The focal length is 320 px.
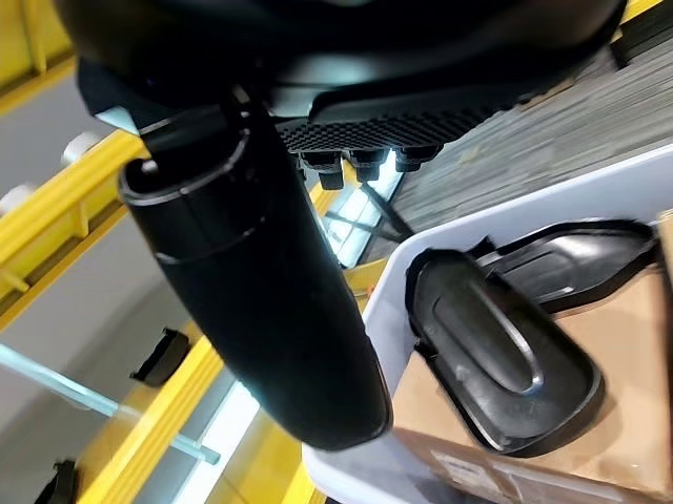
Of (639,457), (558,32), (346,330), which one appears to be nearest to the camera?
(558,32)

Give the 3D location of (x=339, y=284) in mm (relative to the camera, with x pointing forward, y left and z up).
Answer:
(72, -1, -5)

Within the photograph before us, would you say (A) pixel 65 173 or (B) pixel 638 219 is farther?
(A) pixel 65 173

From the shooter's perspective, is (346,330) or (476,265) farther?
(476,265)

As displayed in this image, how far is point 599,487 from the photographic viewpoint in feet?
0.882

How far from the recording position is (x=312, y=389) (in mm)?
72

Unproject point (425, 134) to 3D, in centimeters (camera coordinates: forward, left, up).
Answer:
(7.6, -2.1, 3.0)

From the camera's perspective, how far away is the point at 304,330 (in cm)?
6.5

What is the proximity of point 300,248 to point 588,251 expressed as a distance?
0.445 metres

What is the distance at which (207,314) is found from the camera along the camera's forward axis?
2.39 inches

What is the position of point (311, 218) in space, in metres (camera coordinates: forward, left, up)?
(0.066, 0.005, 0.009)

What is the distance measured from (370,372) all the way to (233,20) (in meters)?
0.076

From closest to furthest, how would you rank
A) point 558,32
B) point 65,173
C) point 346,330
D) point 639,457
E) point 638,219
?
point 558,32, point 346,330, point 639,457, point 638,219, point 65,173

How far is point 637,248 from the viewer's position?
352 mm

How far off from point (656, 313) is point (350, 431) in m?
0.385

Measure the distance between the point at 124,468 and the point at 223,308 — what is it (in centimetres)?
65.0

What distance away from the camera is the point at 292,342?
0.066m

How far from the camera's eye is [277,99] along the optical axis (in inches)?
2.25

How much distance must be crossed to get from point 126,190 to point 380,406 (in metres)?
0.078

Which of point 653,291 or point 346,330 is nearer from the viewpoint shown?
point 346,330

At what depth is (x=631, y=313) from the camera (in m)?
0.323

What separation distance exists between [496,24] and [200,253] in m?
0.057

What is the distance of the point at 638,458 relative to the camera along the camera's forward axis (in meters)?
0.259
